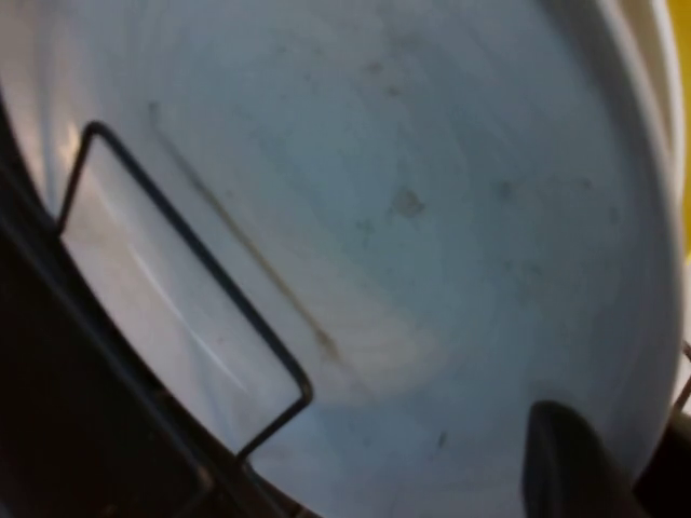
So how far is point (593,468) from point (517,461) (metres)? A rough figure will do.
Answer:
roughly 0.05 m
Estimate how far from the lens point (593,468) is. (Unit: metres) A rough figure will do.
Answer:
0.09 m, roughly.
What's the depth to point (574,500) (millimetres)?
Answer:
It's 81 mm away.
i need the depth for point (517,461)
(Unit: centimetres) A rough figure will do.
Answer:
I'd estimate 14 cm.
